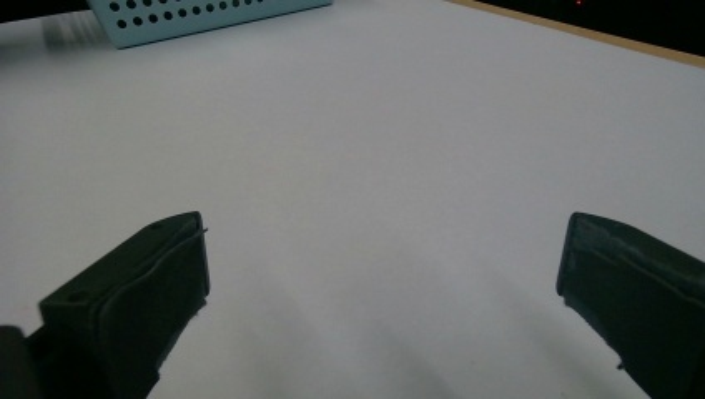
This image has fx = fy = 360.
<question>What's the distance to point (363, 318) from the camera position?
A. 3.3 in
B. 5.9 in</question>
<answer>B</answer>
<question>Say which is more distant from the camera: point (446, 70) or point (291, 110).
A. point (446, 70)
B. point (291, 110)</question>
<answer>A</answer>
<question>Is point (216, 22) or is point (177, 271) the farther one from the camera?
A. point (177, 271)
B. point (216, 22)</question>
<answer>B</answer>
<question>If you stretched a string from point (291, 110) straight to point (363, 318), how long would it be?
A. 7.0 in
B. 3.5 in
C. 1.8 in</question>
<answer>A</answer>
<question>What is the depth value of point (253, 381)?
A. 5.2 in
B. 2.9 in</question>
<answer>A</answer>
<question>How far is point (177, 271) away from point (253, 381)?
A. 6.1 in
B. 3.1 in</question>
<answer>B</answer>
